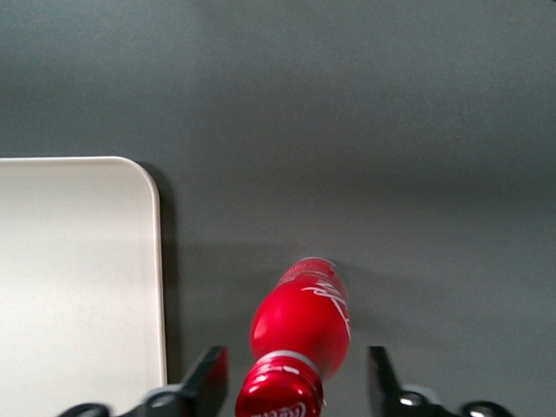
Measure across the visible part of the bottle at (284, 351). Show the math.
Physical span ~ 3.9 cm
Edges: (250, 338), (335, 371)
Span in pixels = sqrt((335 - 250)**2 + (371 - 338)**2) = 91 px
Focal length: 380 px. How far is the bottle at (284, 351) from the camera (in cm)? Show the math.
Distance = focal length * physical span / span in pixels = 380 * 3.9 / 91 = 16.3 cm
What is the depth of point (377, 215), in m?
0.293
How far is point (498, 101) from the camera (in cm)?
28.2
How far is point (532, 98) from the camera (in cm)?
28.1
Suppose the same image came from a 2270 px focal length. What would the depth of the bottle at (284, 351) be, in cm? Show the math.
Distance = focal length * physical span / span in pixels = 2270 * 3.9 / 91 = 97.3 cm
